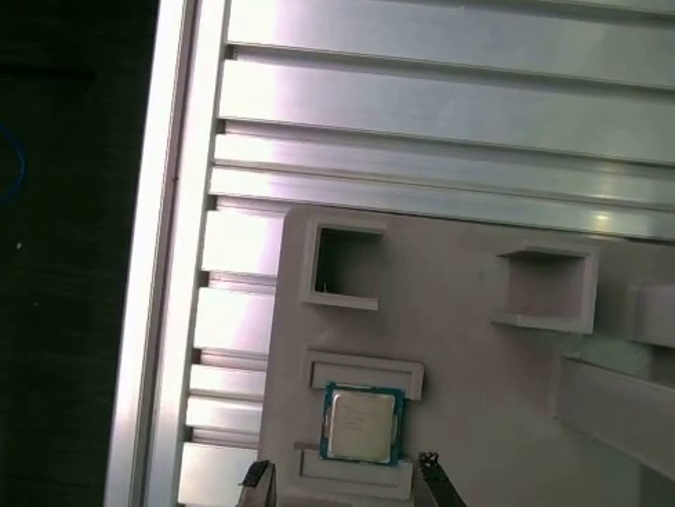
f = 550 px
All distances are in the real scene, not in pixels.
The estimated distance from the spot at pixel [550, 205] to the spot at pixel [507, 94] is 6.2 centimeters.
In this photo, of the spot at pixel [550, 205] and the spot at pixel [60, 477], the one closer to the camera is the spot at pixel [550, 205].
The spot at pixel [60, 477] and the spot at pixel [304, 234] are 109.2 centimeters apart.
